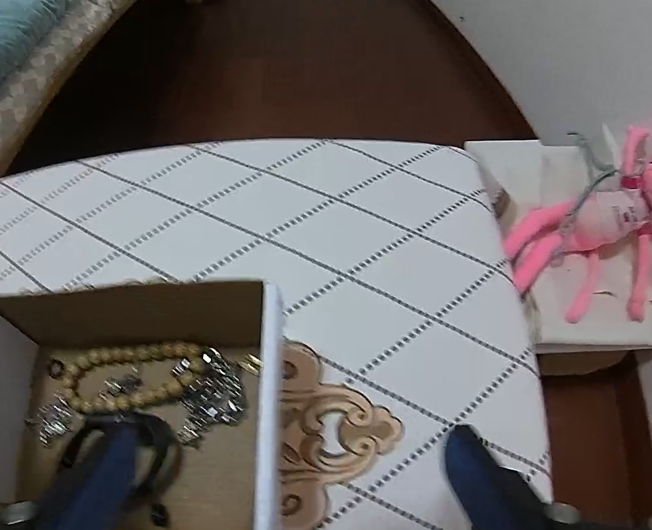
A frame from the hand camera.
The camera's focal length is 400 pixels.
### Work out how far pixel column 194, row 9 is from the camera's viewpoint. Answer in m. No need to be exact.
1.58 meters

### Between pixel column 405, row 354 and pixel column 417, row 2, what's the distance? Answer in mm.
2013 millimeters

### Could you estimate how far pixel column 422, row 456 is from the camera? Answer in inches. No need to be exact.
8 inches

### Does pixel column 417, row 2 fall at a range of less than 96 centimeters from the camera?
Nope

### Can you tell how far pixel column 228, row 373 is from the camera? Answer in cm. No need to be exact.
21 centimeters

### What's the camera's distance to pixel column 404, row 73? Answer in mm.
1213 millimeters

